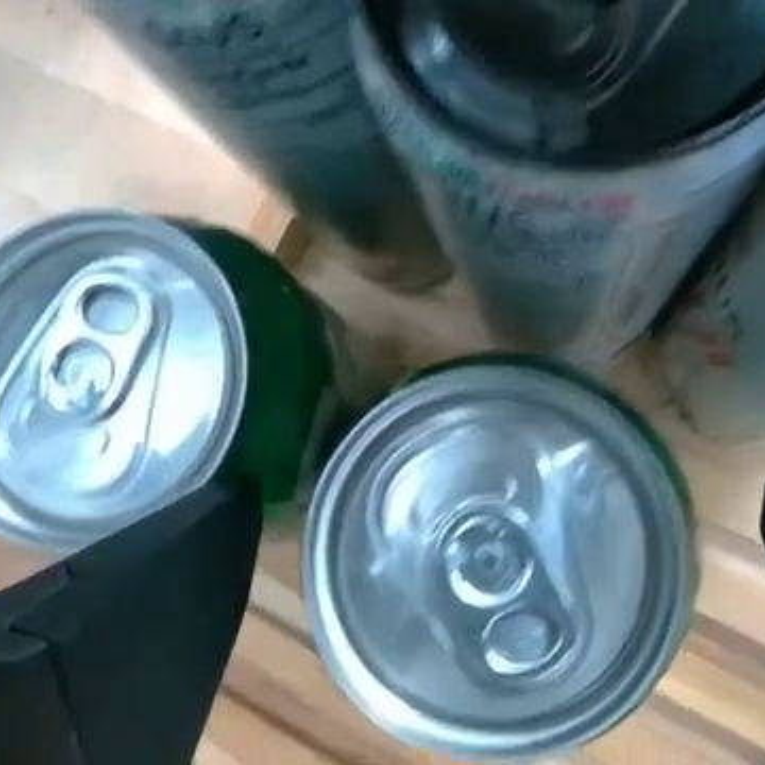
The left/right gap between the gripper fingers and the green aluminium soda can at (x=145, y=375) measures 59 mm left.
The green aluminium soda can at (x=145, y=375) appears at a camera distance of 105 mm.
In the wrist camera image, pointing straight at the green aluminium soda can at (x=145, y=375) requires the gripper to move up.
